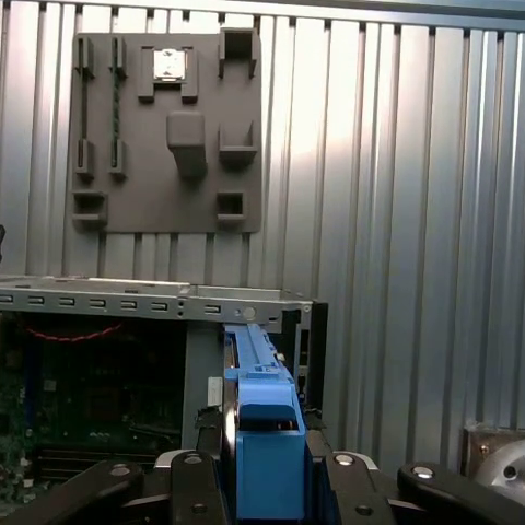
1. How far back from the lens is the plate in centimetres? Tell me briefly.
Around 47.3cm.
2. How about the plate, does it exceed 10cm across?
Yep.
